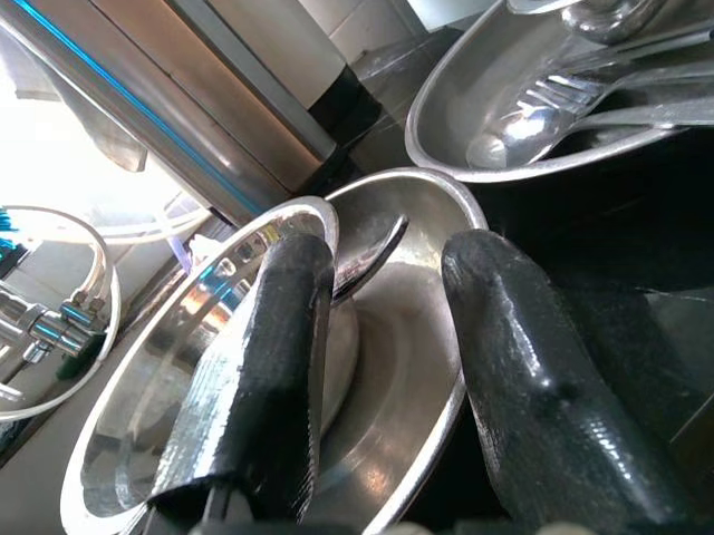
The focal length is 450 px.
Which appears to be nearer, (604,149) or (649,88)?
(604,149)

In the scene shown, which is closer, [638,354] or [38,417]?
[638,354]

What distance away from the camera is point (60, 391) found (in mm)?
505

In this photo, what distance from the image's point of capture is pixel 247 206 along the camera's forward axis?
0.337 meters

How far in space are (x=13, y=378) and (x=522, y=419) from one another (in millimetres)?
612

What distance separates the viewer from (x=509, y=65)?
0.712 feet

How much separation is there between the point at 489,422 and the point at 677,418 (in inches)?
2.21

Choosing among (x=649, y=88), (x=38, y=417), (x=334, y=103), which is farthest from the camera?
(x=38, y=417)

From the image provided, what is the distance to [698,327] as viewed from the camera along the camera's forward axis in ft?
0.352

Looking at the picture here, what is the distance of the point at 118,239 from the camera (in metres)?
0.476

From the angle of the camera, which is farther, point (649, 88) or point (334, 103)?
point (334, 103)

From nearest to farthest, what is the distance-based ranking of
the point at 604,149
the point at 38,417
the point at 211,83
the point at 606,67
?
the point at 604,149, the point at 606,67, the point at 211,83, the point at 38,417

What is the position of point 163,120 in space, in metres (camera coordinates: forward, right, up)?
(0.303, -0.131, 0.098)

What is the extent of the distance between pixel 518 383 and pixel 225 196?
0.305 meters

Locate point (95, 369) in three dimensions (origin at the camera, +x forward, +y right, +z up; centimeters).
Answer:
(49.9, -29.2, -11.9)

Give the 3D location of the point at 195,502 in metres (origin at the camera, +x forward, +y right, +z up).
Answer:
(0.058, -0.021, -0.031)

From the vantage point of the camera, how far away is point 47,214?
14.78 inches

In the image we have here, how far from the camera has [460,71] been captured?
22.8 cm

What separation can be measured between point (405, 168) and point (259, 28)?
0.266 metres

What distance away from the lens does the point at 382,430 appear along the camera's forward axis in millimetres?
144

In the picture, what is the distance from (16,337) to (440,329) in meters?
0.369

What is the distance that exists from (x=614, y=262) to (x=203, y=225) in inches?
16.60

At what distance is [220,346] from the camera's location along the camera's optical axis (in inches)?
2.51
